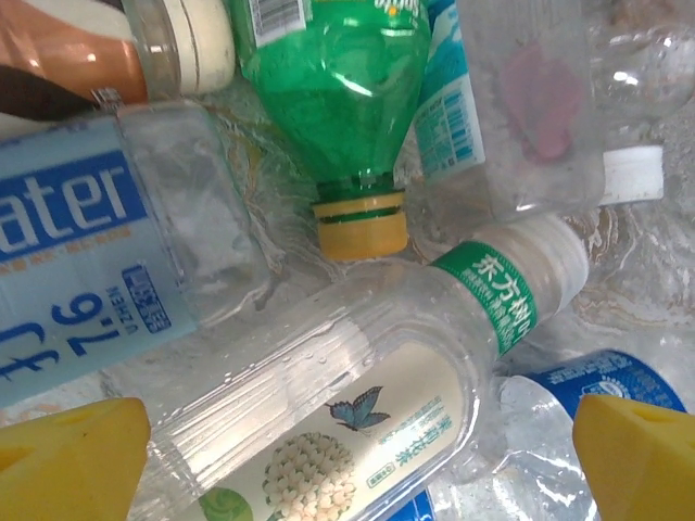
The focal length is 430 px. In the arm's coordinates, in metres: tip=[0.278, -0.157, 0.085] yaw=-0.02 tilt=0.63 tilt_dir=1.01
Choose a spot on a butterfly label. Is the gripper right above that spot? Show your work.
Butterfly label: pixel (358, 418)
Going straight down, the gripper lands at: (348, 413)
Offset right in the picture ≈ 0.003 m
Offset up in the picture ≈ -0.001 m
Picture right, in the arm's axes = (cos(yaw), sin(yaw)) = (cos(-0.02), sin(-0.02)) = (1.000, -0.020)
Picture up, in the arm's axes = (-sin(yaw), cos(yaw)) = (0.020, 1.000)
Move = offset right × picture right + offset up × picture up = 0.003 × (1.000, -0.020) + (-0.001) × (0.020, 1.000) = (0.003, -0.001) m
New position = tip + move = (0.278, -0.157) + (0.003, -0.001) = (0.281, -0.158) m
Length of the move = √(0.003² + (-0.001)²) = 0.003 m
Lined up (within 0.02 m)? 0.003 < 0.02, so yes
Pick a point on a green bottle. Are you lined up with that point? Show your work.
Green bottle: pixel (348, 98)
Going straight down, the gripper lands at: (348, 413)
Offset right in the picture ≈ 0.005 m
Offset up in the picture ≈ 0.084 m
Picture right, in the arm's axes = (cos(yaw), sin(yaw)) = (cos(-0.02), sin(-0.02)) = (1.000, -0.020)
Picture up, in the arm's axes = (-sin(yaw), cos(yaw)) = (0.020, 1.000)
Move = offset right × picture right + offset up × picture up = 0.005 × (1.000, -0.020) + 0.084 × (0.020, 1.000) = (0.007, 0.084) m
New position = tip + move = (0.278, -0.157) + (0.007, 0.084) = (0.285, -0.073) m
Length of the move = √(0.007² + 0.084²) = 0.084 m
Lined up (within 0.02 m)? 0.084 ≥ 0.02, so no
